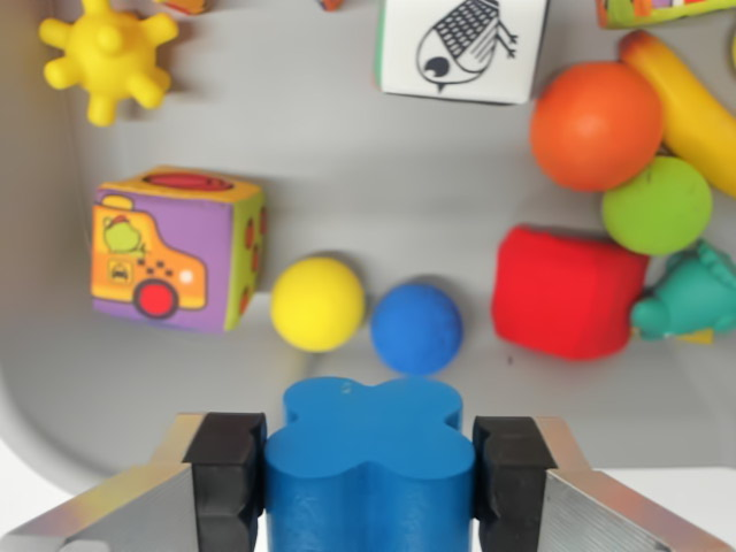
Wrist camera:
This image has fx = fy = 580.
depth reading for the bird drawing at 462,46 (centimeters): 29
more remote of the point at 289,70 and the point at 392,31: point at 289,70
the grey bin at 345,161 distance from viewpoint (centimeters): 39
the yellow banana at 688,104 depth (from camera) (centimeters): 34
lens-to-yellow ball at 317,303 distance (centimeters): 36
measured distance the yellow banana at 688,104 to the point at 392,31 (centimeters): 18
greater camera distance (the point at 500,208, the green ball at 657,205): point at 500,208
